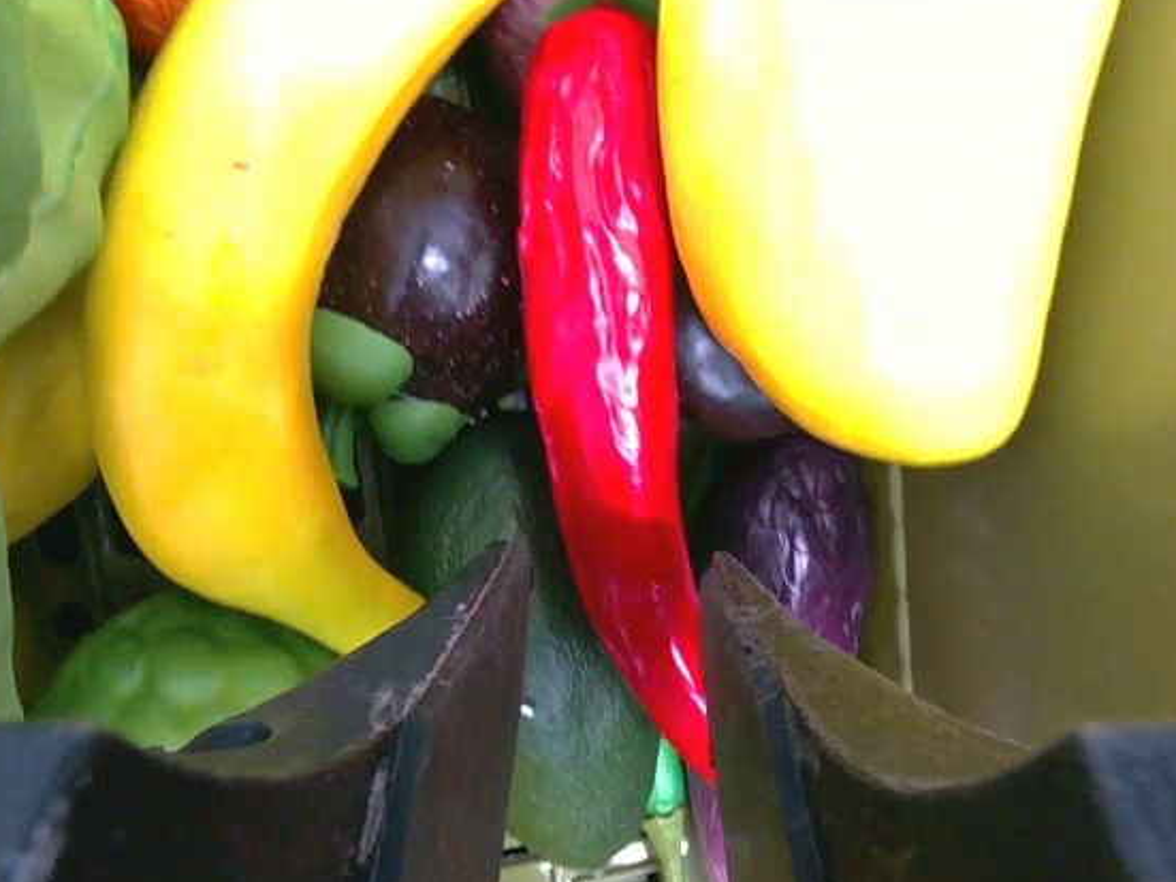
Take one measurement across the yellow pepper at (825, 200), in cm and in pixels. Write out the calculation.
Real span ≈ 5.5 cm
Edge pixels: (671, 200), (1068, 200)
Span in the image = 1068 - 671 = 397 px
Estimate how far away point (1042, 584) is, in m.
0.163
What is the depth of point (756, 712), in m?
0.089
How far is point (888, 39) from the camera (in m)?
0.115
